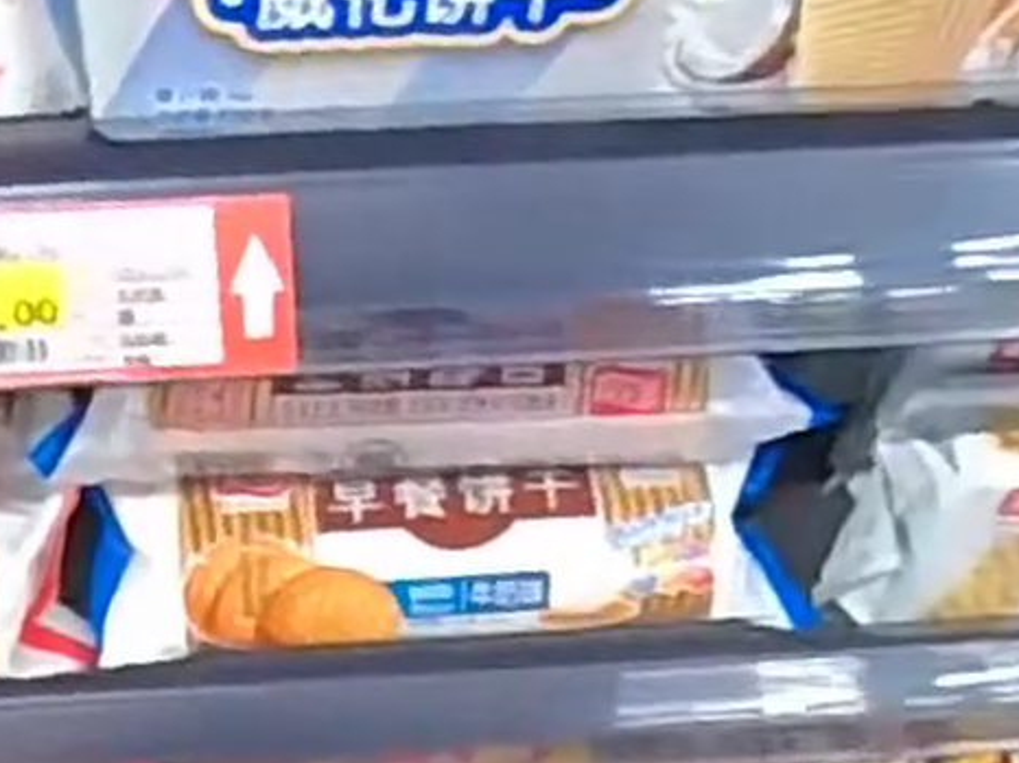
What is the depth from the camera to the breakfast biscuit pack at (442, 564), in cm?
55.5
